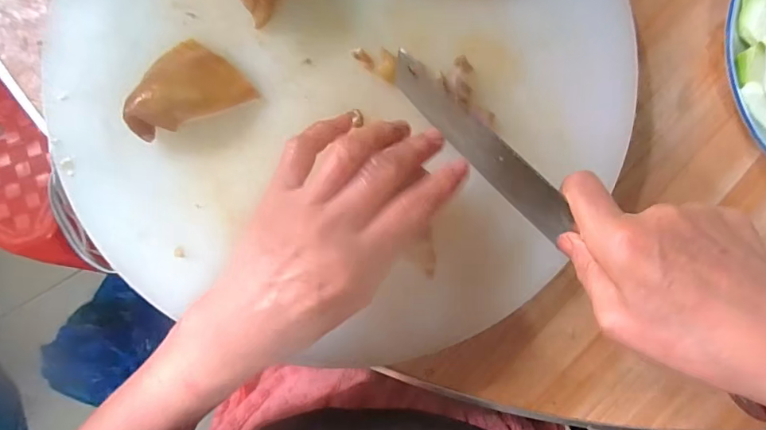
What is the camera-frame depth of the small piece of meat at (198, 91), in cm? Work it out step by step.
Opposite edges: (125, 123), (245, 74)
Real size across the view ≈ 8.8 cm
Size in the image = √((245 - 125)² + (123 - 74)²) = 130 px
Focal length ≈ 450 px
Depth = focal length × real size / size in the image = 450 × 8.8 / 130 = 30.5 cm
